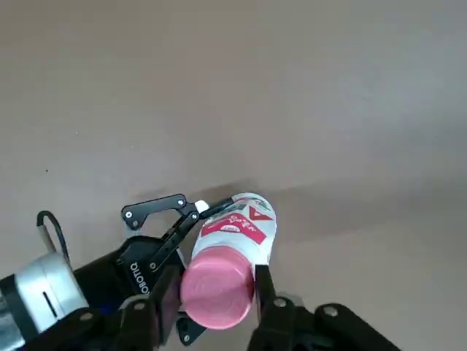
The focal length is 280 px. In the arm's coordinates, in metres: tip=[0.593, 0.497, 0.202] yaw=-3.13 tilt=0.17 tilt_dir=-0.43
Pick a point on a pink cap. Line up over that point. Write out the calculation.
Pink cap: pixel (217, 287)
Spot straight below the gripper: (218, 275)
Error right in the image ≈ 0.002 m
Error up in the image ≈ 0.000 m
Image right, in the arm's axes = (cos(yaw), sin(yaw)) = (cos(-3.13), sin(-3.13)) = (-1.000, -0.012)
Image up, in the arm's axes = (-sin(yaw), cos(yaw)) = (0.012, -1.000)
Move = error right × image right + error up × image up = 0.002 × (-1.000, -0.012) + 0.000 × (0.012, -1.000) = (-0.002, 0.000) m
New position = tip + move = (0.593, 0.497) + (-0.002, 0.000) = (0.591, 0.497) m
Distance to move = √((-0.002)² + 0.000²) = 0.002 m
Already lined up (within 0.02 m)? 0.002 < 0.02, so yes
